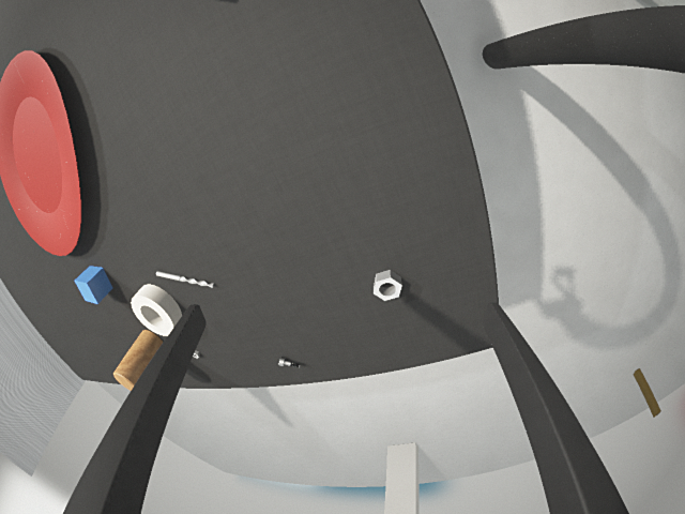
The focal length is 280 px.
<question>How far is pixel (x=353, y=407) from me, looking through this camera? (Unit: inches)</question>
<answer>Roughly 71.5 inches.</answer>
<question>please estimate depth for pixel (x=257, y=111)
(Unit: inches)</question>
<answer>Roughly 6.1 inches.</answer>
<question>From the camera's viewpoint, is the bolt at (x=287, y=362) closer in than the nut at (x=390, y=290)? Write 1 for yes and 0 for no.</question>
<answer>0</answer>
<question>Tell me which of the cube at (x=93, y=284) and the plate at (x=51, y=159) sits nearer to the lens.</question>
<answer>The plate.</answer>
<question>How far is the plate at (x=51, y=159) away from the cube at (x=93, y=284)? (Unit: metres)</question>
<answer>Roughly 0.151 metres.</answer>
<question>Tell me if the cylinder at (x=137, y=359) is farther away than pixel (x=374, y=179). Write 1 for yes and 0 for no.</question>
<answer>1</answer>
